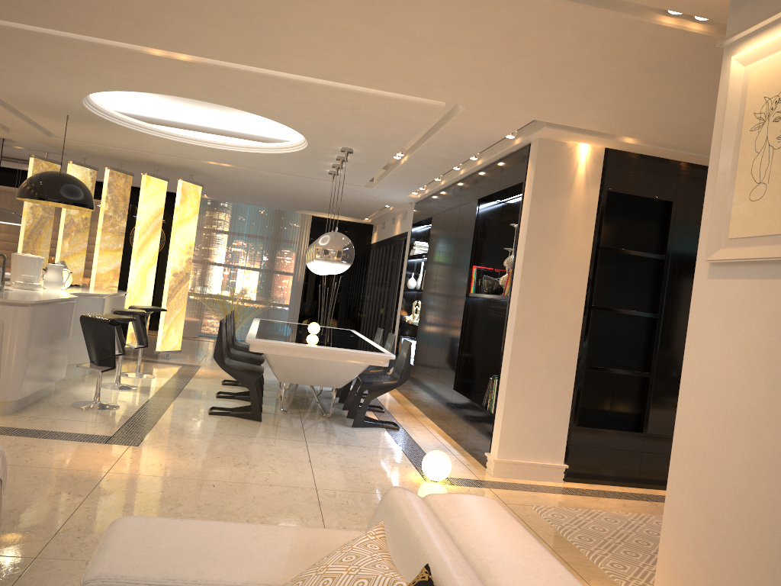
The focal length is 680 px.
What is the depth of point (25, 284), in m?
6.316
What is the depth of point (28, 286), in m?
6.316
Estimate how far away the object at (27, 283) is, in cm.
633.1
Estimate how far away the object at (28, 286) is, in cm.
633.2
